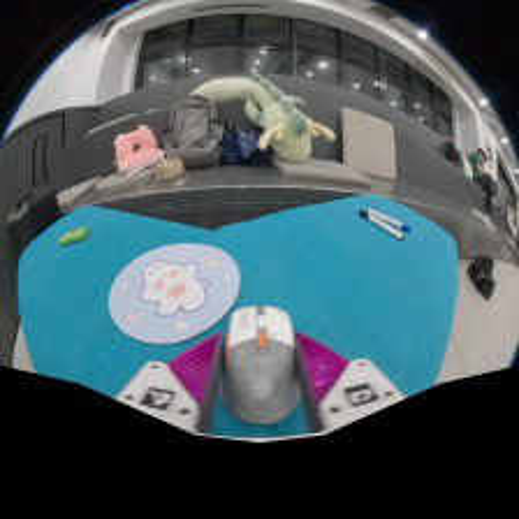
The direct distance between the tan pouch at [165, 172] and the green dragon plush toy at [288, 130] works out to 59.8 cm.
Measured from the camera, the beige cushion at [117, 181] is 73.6 cm away.
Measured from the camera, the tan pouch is 77.8 cm away.
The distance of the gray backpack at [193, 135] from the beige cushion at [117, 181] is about 46.3 cm.
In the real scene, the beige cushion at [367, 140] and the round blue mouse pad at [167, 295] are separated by 145.2 cm, point to point.
